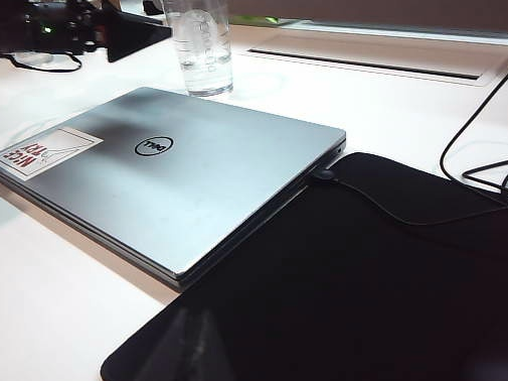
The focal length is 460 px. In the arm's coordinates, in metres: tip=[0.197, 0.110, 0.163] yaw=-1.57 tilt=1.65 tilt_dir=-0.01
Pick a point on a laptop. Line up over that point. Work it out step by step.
Laptop: pixel (174, 178)
Spot straight below the gripper: below the image
Gap right in the image ≈ -0.069 m
Gap up in the image ≈ 0.288 m
Image right, in the arm's axes = (cos(yaw), sin(yaw)) = (cos(-1.57), sin(-1.57)) = (0.001, -1.000)
Image up, in the arm's axes = (-sin(yaw), cos(yaw)) = (1.000, 0.001)
Move = gap right × image right + gap up × image up = -0.069 × (0.001, -1.000) + 0.288 × (1.000, 0.001) = (0.288, 0.069) m
New position = tip + move = (0.197, 0.110) + (0.288, 0.069) = (0.485, 0.179) m
Distance to move = √(0.288² + 0.069²) = 0.296 m
Lined up to begin with (within 0.02 m)? 0.296 ≥ 0.02, so no
